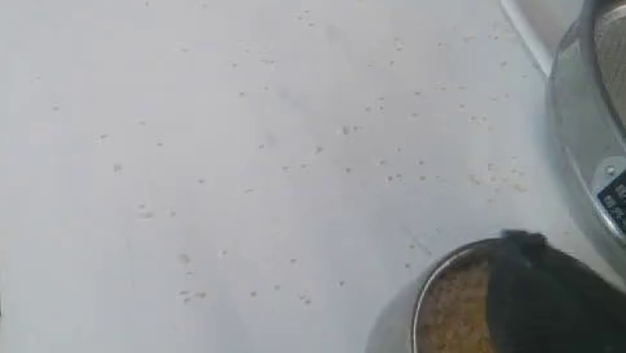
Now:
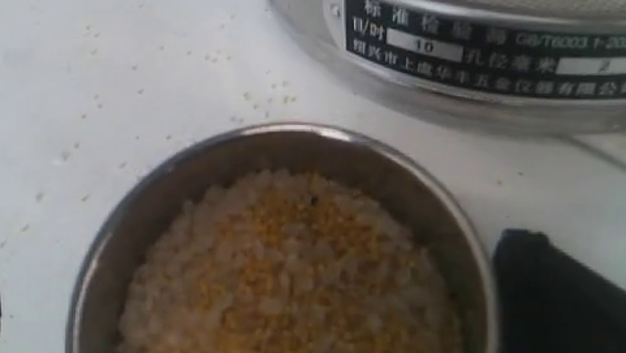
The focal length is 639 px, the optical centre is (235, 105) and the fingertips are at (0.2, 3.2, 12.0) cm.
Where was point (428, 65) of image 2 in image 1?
out of view
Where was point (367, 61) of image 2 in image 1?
[607, 214]
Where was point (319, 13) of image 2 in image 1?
[595, 161]
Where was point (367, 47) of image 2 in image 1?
[615, 206]
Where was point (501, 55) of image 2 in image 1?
out of view
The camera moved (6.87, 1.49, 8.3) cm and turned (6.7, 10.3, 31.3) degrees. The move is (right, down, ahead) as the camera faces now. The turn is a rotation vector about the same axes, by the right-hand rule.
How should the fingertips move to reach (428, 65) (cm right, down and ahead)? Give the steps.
Match in image 1: out of view, so can't triangulate
Estimated depth ≈ 17.3 cm
Right of the camera = (x - centre x) · depth / focal length = (428 - 235) · 17.3 / 639 = 5.2 cm
Down from the camera = (y - centre y) · depth / focal length = (65 - 105) · 17.3 / 639 = -1.1 cm
From the fingertips = (right, down, depth) - fingertips = (5.2, -1.1, 17.3) - (0.2, 3.2, 12.0) = (5.0, -4.3, 5.3) cm
Between the fingers? no
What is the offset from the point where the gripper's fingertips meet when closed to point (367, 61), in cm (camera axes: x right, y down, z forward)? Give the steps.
Match in image 1: (607, 214)
Lens distortion: small
Without the rotation = (607, 214) rotated by (-6.7, -10.3, -31.3) degrees = (494, 110)
Shift in x = 494 - 367 = 127 px
Pixels from centre = 494 - 235 = 259 px
Depth = (focal length · move right - pixels from centre · move ahead) / shift = (639 · 6.87 - 259 · 8.3) / 127 = (4389.93 - 2149.7) / 127 = 2240.23 / 127 = 17.6 cm
Right of the camera = (x - centre x) · depth / focal length = (367 - 235) · 17.6 / 639 = 3.6 cm
Down from the camera = (y - centre y) · depth / focal length = (61 - 105) · 17.6 / 639 = -1.2 cm
From the fingertips = (right, down, depth) - fingertips = (3.6, -1.2, 17.6) - (0.2, 3.2, 12.0) = (3.4, -4.4, 5.6) cm
Between the fingers? no
